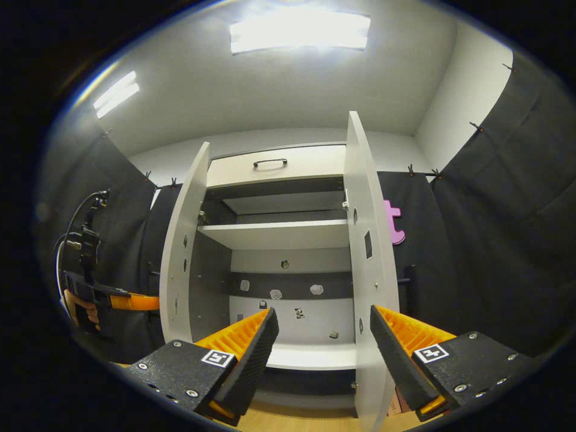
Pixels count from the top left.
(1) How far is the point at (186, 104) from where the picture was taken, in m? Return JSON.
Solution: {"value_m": 1.524}
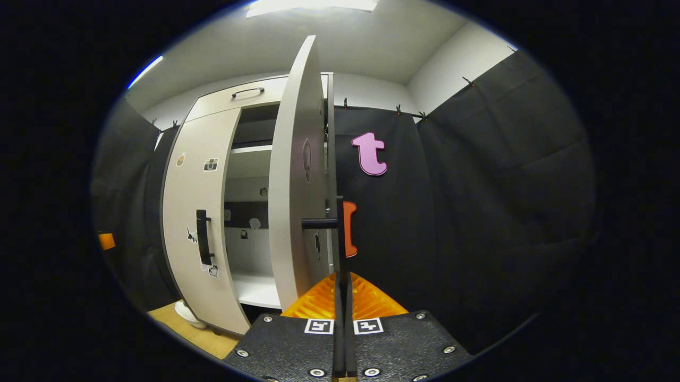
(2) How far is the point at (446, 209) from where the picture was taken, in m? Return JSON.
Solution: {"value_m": 0.687}
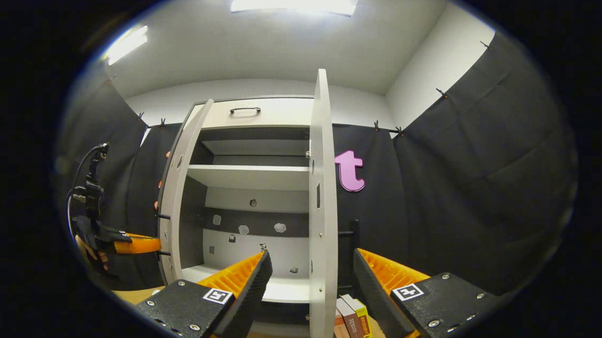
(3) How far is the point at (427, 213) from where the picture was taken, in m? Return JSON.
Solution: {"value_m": 0.631}
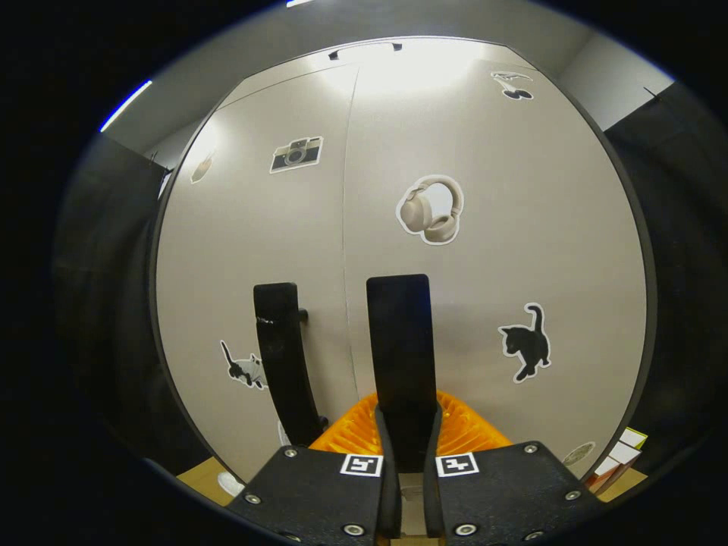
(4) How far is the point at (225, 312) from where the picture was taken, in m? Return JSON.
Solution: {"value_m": 0.185}
